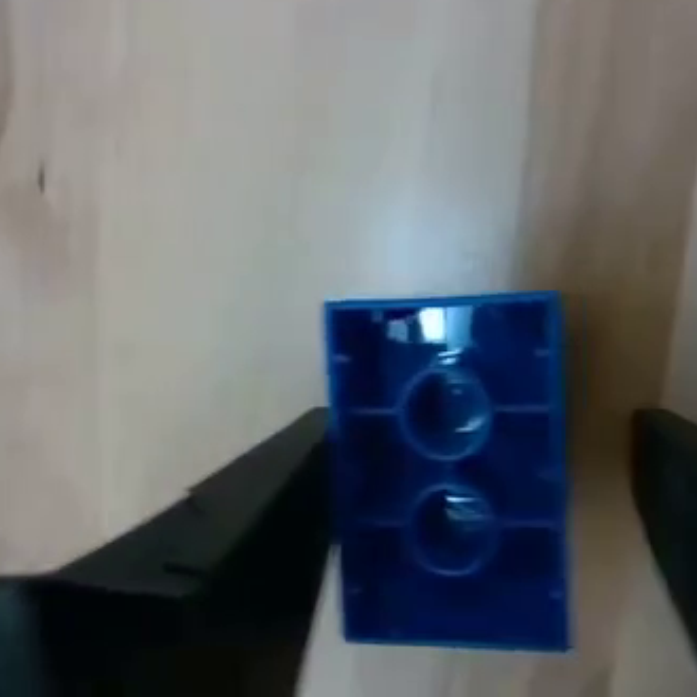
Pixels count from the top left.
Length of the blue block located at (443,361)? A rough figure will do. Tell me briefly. About 46 millimeters, I think.
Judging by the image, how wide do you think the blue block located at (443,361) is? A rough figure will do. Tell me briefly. It's about 31 millimeters across.
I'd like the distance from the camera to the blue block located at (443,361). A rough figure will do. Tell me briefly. It's about 92 millimeters away.
